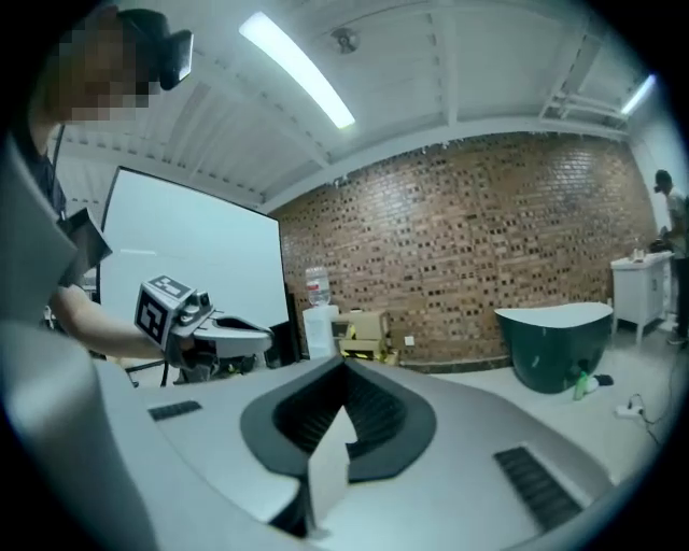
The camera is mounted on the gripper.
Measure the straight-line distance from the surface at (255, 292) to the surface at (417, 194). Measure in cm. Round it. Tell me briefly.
The real-world distance between the surface at (255, 292) and the surface at (417, 194) is approximately 172 cm.
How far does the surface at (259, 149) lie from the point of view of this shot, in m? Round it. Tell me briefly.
The z-distance from the camera to the surface at (259, 149) is 1.67 m.
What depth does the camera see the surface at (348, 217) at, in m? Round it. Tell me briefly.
From the viewpoint of this photo, the surface at (348, 217) is 1.87 m away.
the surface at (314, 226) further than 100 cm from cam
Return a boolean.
true
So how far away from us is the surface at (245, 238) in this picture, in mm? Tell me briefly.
The distance between the lens and the surface at (245, 238) is 1003 mm.
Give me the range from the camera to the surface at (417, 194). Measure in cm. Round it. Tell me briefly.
The distance from the camera to the surface at (417, 194) is 150 cm.
